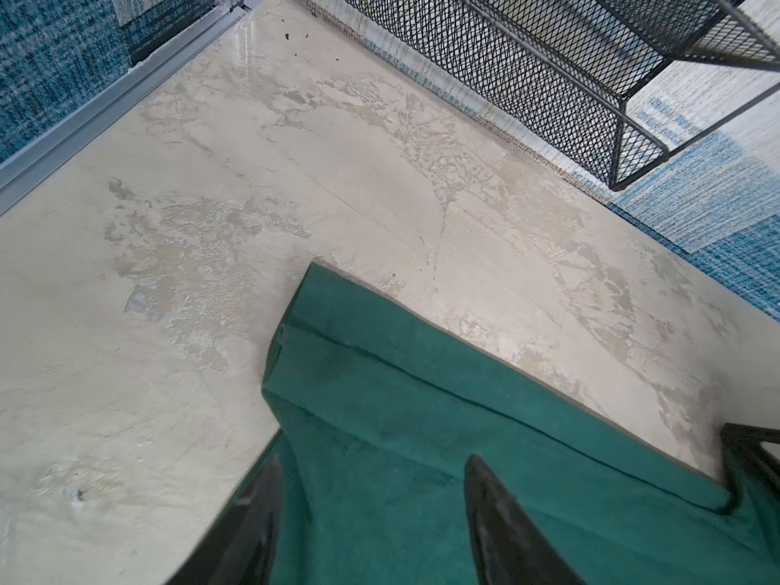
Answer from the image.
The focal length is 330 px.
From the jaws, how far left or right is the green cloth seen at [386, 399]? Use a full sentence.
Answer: The lateral shift required before the jaws line up with the green cloth seen at [386, 399] is 1.1 cm right.
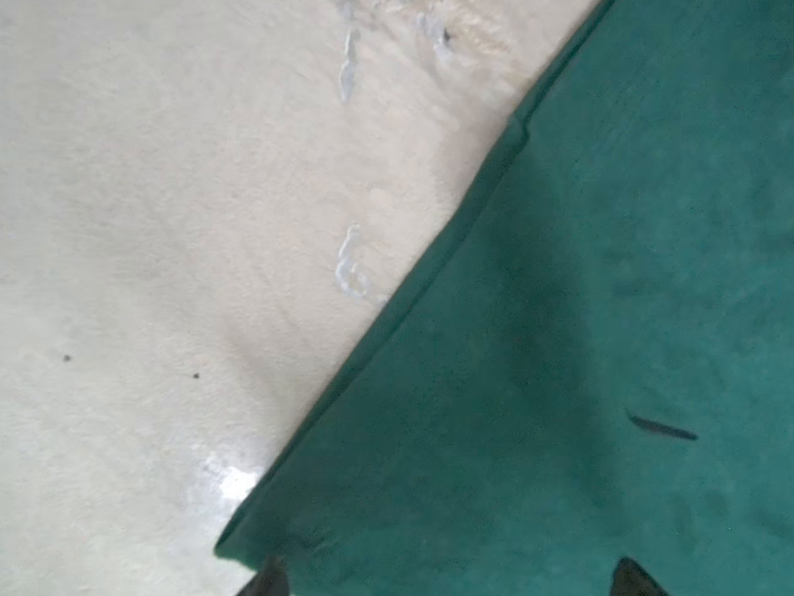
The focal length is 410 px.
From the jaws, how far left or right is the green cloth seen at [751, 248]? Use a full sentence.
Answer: The lateral shift required before the jaws line up with the green cloth seen at [751, 248] is 9.3 cm right.
